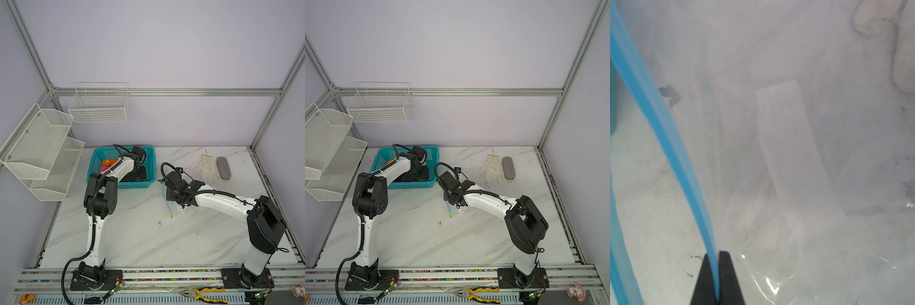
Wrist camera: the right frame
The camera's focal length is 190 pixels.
Range to point (802,162)?
A. 22 mm B. 46 mm C. 96 mm D. 203 mm
D
What's the distance from my viewpoint to point (892,236)?
A. 203 mm B. 130 mm
A
What's the distance to the white label seen at (794,145) from the camera position?
A. 96 mm B. 204 mm
B
The white label seen at (794,145) to the zip-top bag seen at (829,136), how far?
A. 35 mm B. 10 mm C. 19 mm D. 6 mm
A
How far off is point (885,125) from point (820,243)?
A. 348 mm B. 73 mm C. 123 mm D. 207 mm
C
Judge whether the zip-top bag seen at (829,136) lies more than 100 mm away from the camera.
A. No B. Yes
B
